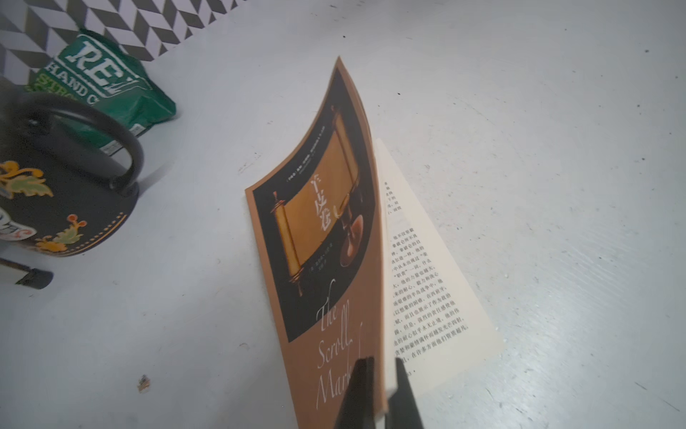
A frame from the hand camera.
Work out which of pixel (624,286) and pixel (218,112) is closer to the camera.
pixel (624,286)

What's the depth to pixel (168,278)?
22.2 centimeters

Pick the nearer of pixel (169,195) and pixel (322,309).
pixel (322,309)

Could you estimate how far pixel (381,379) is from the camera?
7.4 centimeters

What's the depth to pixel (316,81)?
31.7 centimeters

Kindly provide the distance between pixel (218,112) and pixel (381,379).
35.1 centimeters

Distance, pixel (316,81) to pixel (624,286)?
36.2 centimeters

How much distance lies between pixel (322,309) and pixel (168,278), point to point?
15.7 centimeters

